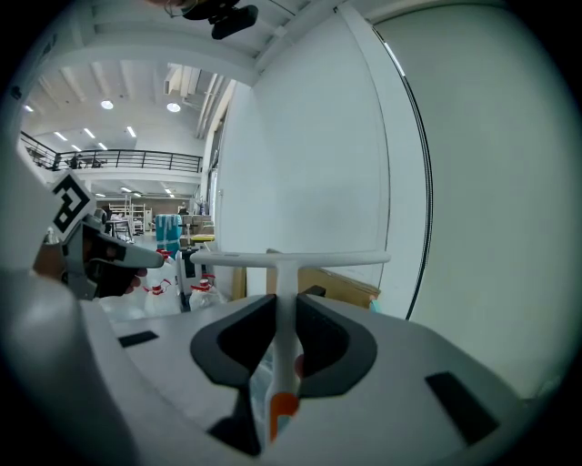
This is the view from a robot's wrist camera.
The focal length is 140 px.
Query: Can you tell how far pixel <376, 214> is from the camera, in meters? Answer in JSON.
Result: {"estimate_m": 0.358}
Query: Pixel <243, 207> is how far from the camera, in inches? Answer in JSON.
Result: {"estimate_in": 43.3}
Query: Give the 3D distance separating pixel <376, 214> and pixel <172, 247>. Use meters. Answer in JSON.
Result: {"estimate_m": 2.644}
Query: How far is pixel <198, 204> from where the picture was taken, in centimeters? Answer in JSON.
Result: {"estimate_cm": 382.8}
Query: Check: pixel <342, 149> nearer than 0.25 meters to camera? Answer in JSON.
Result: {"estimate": false}
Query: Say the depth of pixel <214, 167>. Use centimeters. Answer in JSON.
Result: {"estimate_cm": 383.1}
